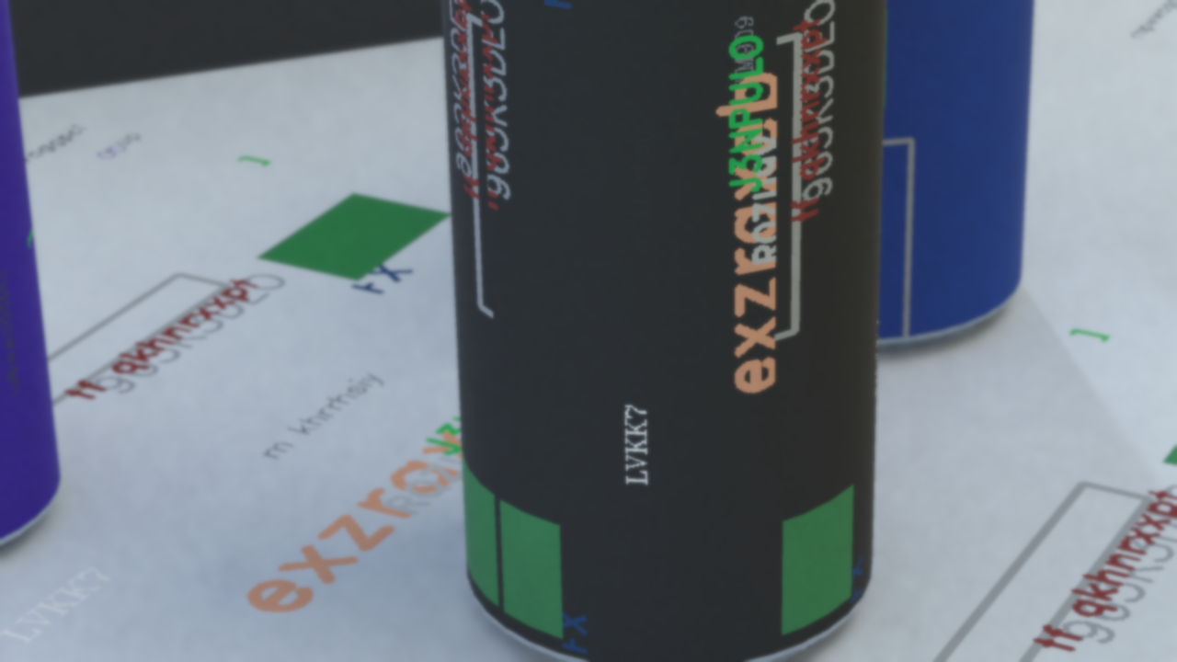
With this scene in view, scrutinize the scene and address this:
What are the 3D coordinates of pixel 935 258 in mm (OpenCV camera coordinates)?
(64, -13, 562)

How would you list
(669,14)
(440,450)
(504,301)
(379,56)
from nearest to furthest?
(669,14) → (504,301) → (440,450) → (379,56)

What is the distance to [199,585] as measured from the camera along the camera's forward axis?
50.2cm

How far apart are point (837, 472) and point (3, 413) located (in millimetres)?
138

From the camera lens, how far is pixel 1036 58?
0.707m

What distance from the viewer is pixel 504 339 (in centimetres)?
45.4

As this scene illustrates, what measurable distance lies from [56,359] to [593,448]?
0.162m

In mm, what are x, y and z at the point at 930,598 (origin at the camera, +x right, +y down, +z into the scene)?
(55, 43, 493)

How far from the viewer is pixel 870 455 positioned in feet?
1.564

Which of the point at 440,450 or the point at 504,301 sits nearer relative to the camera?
the point at 504,301

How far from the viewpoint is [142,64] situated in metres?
0.704

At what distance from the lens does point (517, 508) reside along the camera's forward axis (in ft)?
1.527

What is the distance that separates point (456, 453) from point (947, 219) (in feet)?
0.330

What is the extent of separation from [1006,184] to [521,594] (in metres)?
0.147

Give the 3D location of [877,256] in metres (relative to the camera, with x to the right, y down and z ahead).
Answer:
(0.044, -0.011, 0.463)

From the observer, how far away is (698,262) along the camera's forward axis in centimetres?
43.6

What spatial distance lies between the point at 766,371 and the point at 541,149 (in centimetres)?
4.8

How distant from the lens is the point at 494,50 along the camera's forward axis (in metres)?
0.434

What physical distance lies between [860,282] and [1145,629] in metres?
0.078

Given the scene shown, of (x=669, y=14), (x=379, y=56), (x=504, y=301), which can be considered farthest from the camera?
(x=379, y=56)

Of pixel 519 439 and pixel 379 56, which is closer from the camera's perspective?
pixel 519 439

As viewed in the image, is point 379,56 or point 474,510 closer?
point 474,510

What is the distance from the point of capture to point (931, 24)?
1.774 feet
